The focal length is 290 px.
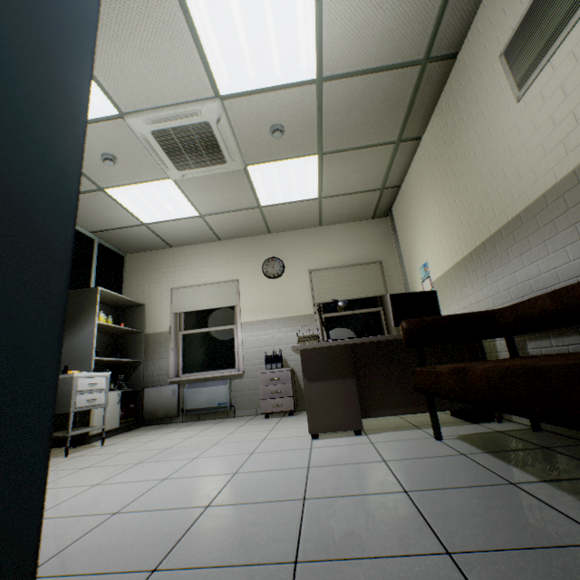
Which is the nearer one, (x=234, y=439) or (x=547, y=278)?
(x=547, y=278)

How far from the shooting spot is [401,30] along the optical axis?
2.46 meters

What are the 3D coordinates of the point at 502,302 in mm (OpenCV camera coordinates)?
(1852, 107, 2527)

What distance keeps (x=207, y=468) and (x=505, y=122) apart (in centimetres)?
345

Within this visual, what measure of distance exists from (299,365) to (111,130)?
414cm

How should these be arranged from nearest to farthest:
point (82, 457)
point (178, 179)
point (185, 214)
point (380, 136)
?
point (82, 457)
point (380, 136)
point (178, 179)
point (185, 214)

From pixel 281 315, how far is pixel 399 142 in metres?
3.24

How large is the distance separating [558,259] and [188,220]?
476 cm

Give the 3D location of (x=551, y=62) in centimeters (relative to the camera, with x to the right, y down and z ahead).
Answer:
(161, -139, 178)

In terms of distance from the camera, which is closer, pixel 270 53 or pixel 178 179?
pixel 270 53

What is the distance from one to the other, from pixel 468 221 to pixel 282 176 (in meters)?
2.43

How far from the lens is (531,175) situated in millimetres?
2041

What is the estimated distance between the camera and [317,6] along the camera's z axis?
2246 mm

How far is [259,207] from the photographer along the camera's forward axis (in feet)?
15.8

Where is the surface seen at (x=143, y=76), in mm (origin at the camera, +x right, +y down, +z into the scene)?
(-1313, -1915, 2602)

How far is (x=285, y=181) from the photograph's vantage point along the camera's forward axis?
4227 millimetres

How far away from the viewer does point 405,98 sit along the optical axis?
3094mm

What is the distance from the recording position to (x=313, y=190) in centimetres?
451

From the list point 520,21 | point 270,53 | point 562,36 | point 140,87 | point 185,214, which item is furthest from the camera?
point 185,214

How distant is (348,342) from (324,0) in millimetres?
2793

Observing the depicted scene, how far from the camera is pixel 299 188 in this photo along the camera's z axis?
4.41 meters

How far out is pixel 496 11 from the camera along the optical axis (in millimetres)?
2174

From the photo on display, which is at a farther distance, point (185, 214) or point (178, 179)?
point (185, 214)
